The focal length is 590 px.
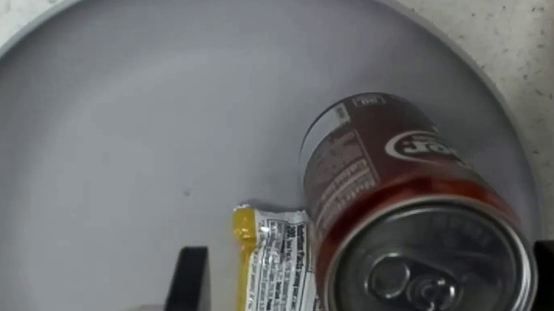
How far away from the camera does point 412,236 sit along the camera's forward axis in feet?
0.48

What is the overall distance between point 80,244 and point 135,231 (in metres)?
0.03

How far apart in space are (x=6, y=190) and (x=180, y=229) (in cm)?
7.6

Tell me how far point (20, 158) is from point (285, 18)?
12.4cm

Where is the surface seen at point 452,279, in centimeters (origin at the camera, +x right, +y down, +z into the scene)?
(4.4, 3.2, 15.0)

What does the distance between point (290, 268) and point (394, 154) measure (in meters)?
0.10

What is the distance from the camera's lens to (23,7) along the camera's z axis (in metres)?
0.23

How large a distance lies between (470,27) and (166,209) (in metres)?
0.14

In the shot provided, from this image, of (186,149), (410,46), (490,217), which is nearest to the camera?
(490,217)

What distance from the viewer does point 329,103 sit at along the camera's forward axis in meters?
0.24

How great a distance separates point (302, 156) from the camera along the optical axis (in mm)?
240

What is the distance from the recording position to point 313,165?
0.676 ft

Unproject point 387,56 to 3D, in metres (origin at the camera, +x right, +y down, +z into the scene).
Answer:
(0.042, -0.037, 0.229)

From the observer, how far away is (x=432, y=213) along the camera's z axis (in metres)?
0.14

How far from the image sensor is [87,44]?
0.746 feet

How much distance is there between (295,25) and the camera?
8.88 inches

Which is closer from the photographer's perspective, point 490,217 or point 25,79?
point 490,217

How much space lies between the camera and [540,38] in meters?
0.23

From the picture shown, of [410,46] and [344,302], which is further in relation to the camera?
[410,46]

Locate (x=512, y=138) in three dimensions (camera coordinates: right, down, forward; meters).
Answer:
(0.091, -0.006, 0.235)

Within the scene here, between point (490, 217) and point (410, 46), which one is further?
point (410, 46)

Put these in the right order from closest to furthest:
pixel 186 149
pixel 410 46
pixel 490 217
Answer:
pixel 490 217 < pixel 410 46 < pixel 186 149

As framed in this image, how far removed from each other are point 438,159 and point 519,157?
93 millimetres
